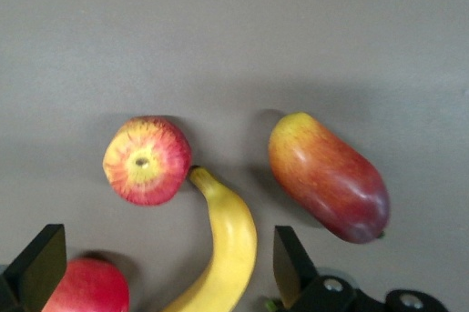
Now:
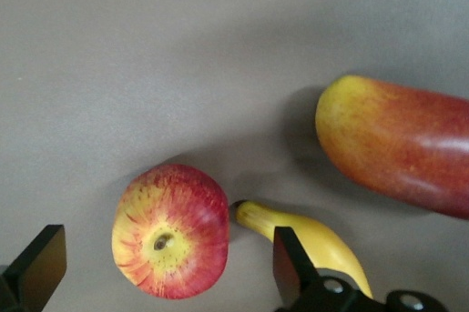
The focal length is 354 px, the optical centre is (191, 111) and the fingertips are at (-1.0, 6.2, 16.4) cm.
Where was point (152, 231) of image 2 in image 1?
[139, 151]
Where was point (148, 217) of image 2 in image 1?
[141, 142]
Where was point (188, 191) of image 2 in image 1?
[173, 137]
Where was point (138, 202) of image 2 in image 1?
[139, 129]
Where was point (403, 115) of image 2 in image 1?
[324, 150]
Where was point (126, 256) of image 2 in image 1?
[114, 159]
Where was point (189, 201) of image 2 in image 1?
[171, 143]
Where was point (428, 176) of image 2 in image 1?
[321, 192]
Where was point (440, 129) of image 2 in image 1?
[341, 167]
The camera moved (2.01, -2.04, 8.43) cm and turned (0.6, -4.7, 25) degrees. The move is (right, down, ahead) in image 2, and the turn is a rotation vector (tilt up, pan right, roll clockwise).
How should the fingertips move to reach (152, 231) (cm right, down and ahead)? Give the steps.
Match in image 1: (139, 151)
Lens distortion: small
Without the rotation = (139, 151) rotated by (-0.6, 4.7, -25) degrees = (190, 166)
Shift in y = 166 - 231 = -65 px
Pixels from centre = 166 - 111 = 55 px
Depth = (focal length * move down - pixels from centre * move ahead) / shift = (354 * (-2.04) - 55 * 8.43) / (-65) = (-722.16 - 463.65) / (-65) = -1185.81 / (-65) = 18.2 cm
Right of the camera = (x - centre x) * depth / focal length = (152 - 191) * 18.2 / 354 = -2.0 cm
Down from the camera = (y - centre y) * depth / focal length = (231 - 111) * 18.2 / 354 = 6.2 cm
Offset = (right, down, depth) - fingertips = (-2.0, 6.2, 18.2) - (-1.0, 6.2, 16.4) = (-1.0, 0.0, 1.8) cm
Is that point where the fingertips would close? no
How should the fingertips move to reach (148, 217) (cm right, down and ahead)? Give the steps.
Match in image 1: (141, 142)
Lens distortion: small
Without the rotation = (141, 142) rotated by (-0.6, 4.7, -25) degrees = (188, 157)
Shift in y = 157 - 217 = -60 px
Pixels from centre = 157 - 111 = 46 px
Depth = (focal length * move down - pixels from centre * move ahead) / shift = (354 * (-2.04) - 46 * 8.43) / (-60) = (-722.16 - 387.78) / (-60) = -1109.94 / (-60) = 18.5 cm
Right of the camera = (x - centre x) * depth / focal length = (148 - 191) * 18.5 / 354 = -2.2 cm
Down from the camera = (y - centre y) * depth / focal length = (217 - 111) * 18.5 / 354 = 5.5 cm
Offset = (right, down, depth) - fingertips = (-2.2, 5.5, 18.5) - (-1.0, 6.2, 16.4) = (-1.2, -0.7, 2.1) cm
Is that point where the fingertips would close? no
